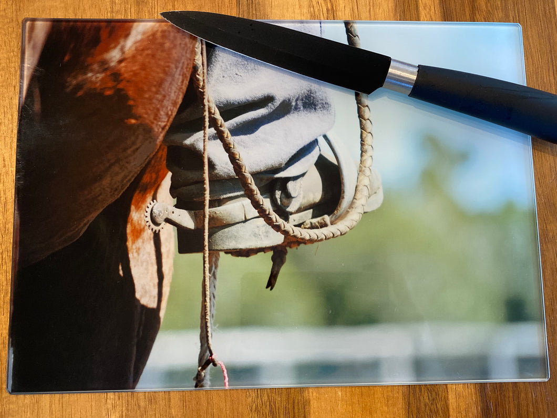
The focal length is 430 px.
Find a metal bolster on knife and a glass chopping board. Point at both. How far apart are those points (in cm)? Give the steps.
Metal bolster on knife: at (400, 77), depth ≈ 32.0 cm
Glass chopping board: at (398, 251), depth ≈ 31.7 cm
Offset in the image plane ≈ 12.8 cm
Depth offset = 32.0 - 31.7 = 0.3 cm
Total distance = √(offset in the image plane² + depth offset²) = √(12.8² + 0.3²) = 12.8 cm
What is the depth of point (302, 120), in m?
0.326
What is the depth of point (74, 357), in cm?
30.4
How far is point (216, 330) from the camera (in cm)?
30.9
